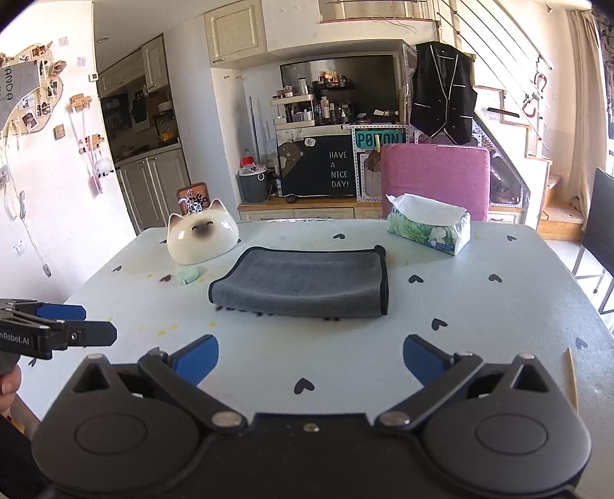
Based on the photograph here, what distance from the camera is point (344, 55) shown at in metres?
1.847

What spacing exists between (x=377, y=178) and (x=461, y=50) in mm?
1154

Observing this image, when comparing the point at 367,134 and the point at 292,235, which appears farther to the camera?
the point at 367,134

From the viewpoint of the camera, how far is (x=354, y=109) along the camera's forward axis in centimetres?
198.3

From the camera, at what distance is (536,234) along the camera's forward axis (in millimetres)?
544

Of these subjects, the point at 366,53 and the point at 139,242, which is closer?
the point at 139,242

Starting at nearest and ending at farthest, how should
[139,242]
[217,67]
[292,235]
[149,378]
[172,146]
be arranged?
[149,378], [292,235], [139,242], [217,67], [172,146]

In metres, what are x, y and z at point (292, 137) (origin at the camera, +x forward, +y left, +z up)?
(2.005, 0.157, 0.969)

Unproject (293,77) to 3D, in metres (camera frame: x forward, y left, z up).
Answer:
(1.999, 0.160, 1.567)

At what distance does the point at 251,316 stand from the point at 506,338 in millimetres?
392

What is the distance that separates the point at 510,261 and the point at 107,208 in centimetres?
155.8

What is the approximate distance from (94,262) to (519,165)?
2.703 m

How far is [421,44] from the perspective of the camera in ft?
4.306

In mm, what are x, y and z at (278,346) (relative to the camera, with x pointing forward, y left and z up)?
(385, 48, -111)

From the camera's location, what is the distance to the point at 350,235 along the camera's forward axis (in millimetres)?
635

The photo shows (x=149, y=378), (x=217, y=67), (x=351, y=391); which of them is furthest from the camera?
(x=217, y=67)

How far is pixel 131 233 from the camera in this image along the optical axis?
50.68 inches

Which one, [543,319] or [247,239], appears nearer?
[543,319]

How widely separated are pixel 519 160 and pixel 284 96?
182.1 centimetres

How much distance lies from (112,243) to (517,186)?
8.690 feet

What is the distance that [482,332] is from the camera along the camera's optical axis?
1.145 feet

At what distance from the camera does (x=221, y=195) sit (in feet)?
7.517

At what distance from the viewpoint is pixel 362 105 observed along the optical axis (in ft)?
6.653
